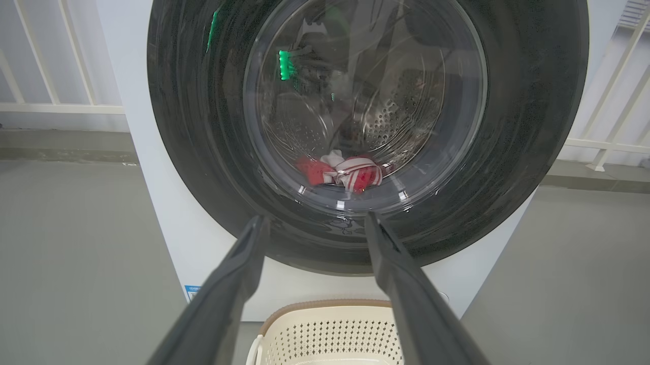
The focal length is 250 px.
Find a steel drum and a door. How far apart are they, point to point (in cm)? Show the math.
Steel drum: pixel (387, 124), depth ≈ 37.2 cm
Door: pixel (528, 127), depth ≈ 26.9 cm
Gap in the image plane ≈ 13.4 cm
Depth gap = 37.2 − 26.9 = 10.3 cm
Straight-line distance = √(gap in the image plane² + depth gap²) = √(13.4² + 10.3²) = 16.9 cm
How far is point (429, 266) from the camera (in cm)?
42.2
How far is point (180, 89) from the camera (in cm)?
24.2
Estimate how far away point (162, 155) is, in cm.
29.8
